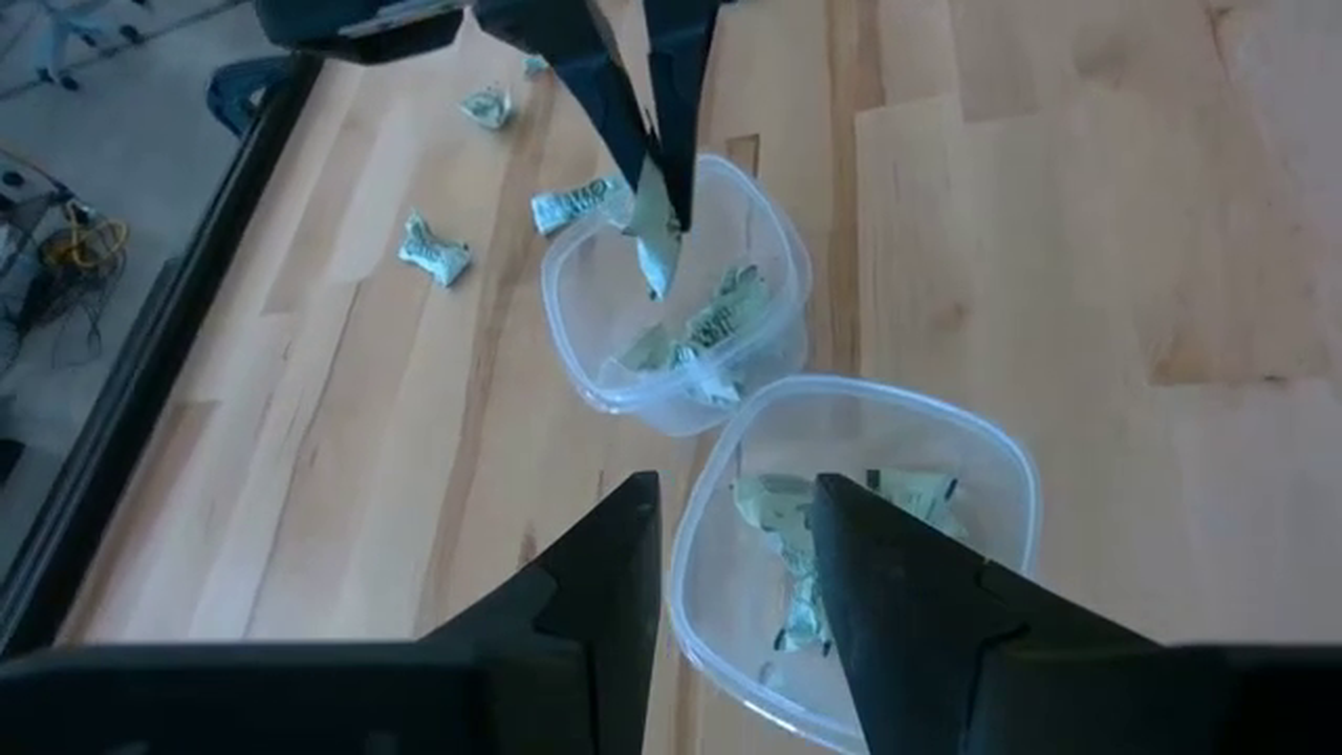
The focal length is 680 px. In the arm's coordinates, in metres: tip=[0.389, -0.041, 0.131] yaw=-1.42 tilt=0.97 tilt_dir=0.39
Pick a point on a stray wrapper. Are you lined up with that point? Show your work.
Stray wrapper: at (441, 254)
Going straight down, the gripper lands at: (841, 654)
Gap right in the image ≈ -0.175 m
Gap up in the image ≈ 0.201 m
Image right, in the arm's axes = (cos(yaw), sin(yaw)) = (cos(-1.42), sin(-1.42)) = (0.150, -0.989)
Image up, in the arm's axes = (-sin(yaw), cos(yaw)) = (0.989, 0.150)
Move = gap right × image right + gap up × image up = -0.175 × (0.150, -0.989) + 0.201 × (0.989, 0.150) = (0.173, 0.203) m
Goal = tip + move = (0.389, -0.041) + (0.173, 0.203) = (0.562, 0.162) m
Distance to move = √(0.173² + 0.203²) = 0.267 m
Lined up (within 0.02 m)? 0.267 ≥ 0.02, so no
